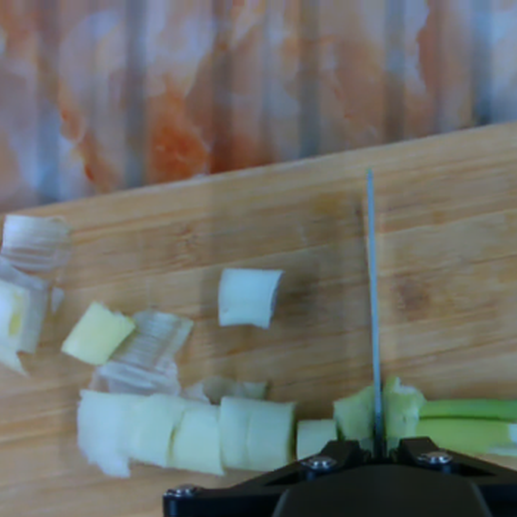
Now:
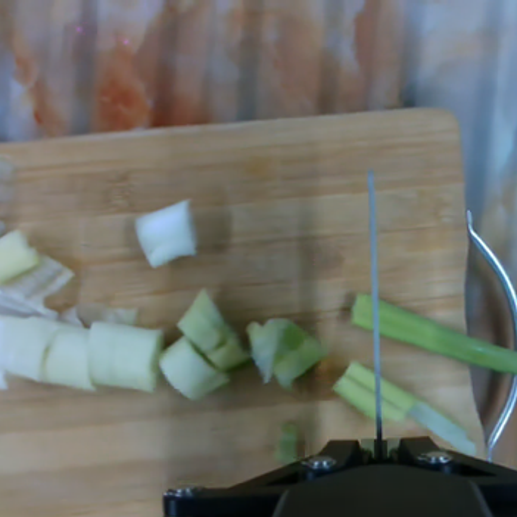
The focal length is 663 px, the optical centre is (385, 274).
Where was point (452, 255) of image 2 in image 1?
out of view
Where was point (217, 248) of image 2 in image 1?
[293, 297]
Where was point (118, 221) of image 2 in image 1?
[186, 277]
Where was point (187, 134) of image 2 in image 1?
[251, 177]
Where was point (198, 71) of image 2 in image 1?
[255, 109]
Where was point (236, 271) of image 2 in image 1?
[314, 320]
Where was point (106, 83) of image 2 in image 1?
[160, 131]
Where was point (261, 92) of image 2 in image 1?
[324, 124]
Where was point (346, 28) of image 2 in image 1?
[410, 48]
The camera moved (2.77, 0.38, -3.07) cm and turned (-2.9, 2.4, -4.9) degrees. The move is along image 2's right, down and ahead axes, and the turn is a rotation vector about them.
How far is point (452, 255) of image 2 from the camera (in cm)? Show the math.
Match in image 1: out of view, so can't triangulate
Depth ~ 32.7 cm
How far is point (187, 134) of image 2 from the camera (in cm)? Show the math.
Match in image 1: (251, 177)
Lens distortion: small
With the camera's turn undone = (251, 177) rotated by (2.9, -2.4, 4.9) degrees = (231, 129)
Parallax in x = 231 - 187 = 44 px
Pixels from centre = 231 - 385 = -154 px
Depth = (focal length * move right - pixels from centre * move ahead) / parallax = (663 * 2.77 - (-154) * (-3.07)) / 44 = (1836.51 - 472.78) / 44 = 1363.73 / 44 = 31.0 cm
